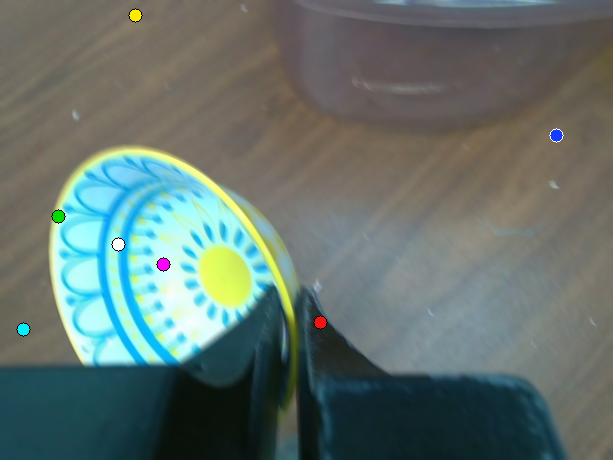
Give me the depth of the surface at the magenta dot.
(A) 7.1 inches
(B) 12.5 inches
(A) 7.1 inches
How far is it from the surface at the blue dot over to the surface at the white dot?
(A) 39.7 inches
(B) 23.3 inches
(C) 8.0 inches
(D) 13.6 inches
(D) 13.6 inches
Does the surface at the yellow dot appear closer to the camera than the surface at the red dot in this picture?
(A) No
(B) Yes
(A) No
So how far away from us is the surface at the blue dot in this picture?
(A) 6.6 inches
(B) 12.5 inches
(B) 12.5 inches
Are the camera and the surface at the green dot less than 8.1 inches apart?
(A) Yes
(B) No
(A) Yes
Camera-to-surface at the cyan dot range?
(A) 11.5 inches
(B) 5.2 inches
(A) 11.5 inches
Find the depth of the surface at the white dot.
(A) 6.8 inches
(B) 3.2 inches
(A) 6.8 inches
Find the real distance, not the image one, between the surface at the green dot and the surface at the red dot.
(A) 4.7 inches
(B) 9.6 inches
(A) 4.7 inches
